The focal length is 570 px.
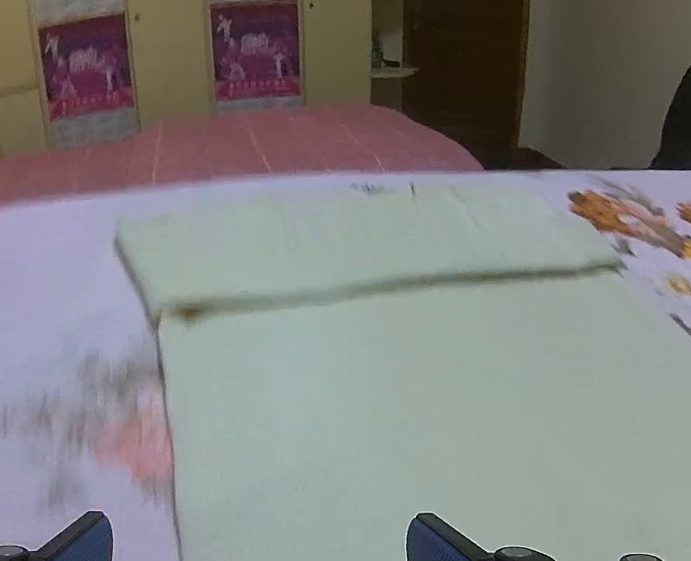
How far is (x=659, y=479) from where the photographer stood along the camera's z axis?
0.26 m

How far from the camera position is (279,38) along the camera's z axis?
8.051 feet

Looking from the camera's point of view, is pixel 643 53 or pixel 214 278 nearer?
pixel 214 278

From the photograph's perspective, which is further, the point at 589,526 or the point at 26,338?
the point at 26,338

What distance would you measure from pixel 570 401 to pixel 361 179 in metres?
0.35

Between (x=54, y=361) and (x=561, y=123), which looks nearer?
(x=54, y=361)

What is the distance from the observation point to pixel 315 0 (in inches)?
94.82

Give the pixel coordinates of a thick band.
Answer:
[354, 245]

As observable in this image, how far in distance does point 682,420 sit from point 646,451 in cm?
4.6

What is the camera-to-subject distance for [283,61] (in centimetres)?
251.1

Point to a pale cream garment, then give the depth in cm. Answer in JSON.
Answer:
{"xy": [414, 407], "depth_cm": 30.1}

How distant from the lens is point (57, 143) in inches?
92.03

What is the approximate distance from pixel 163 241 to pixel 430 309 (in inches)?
8.22

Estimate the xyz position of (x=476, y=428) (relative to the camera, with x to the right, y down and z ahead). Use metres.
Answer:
(0.070, 0.075, 0.288)

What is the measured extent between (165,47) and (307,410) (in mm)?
2419

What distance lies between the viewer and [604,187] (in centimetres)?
63.4

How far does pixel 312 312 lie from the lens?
37.3cm

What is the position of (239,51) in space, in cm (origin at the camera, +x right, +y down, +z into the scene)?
(-43.9, -105.0, 242.2)

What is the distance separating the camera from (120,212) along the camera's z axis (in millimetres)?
494
